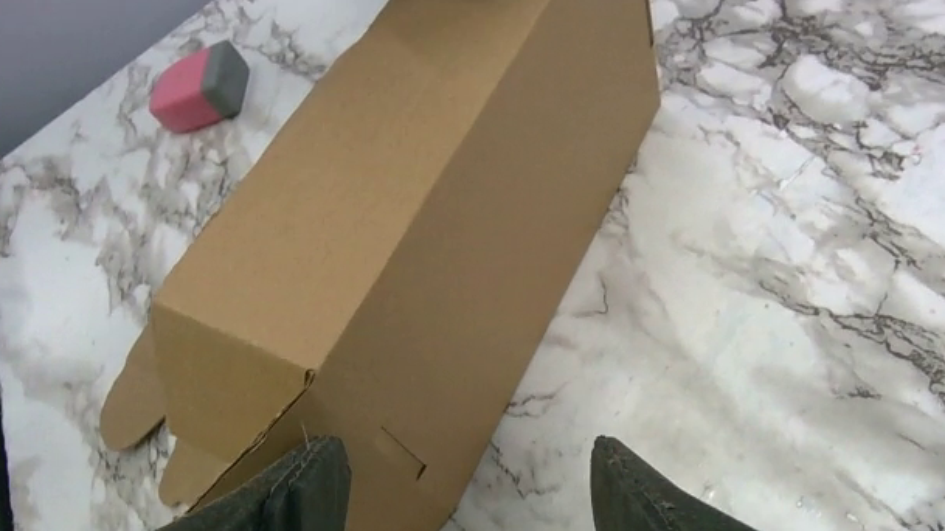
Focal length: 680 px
The breadth of the small eraser-like scrap is about 0.06 m.
The cardboard at pixel column 356, row 301 appears at a camera distance of 0.15 m.
The small eraser-like scrap at pixel column 199, row 87 and the cardboard at pixel column 356, row 301 are 0.29 m apart.
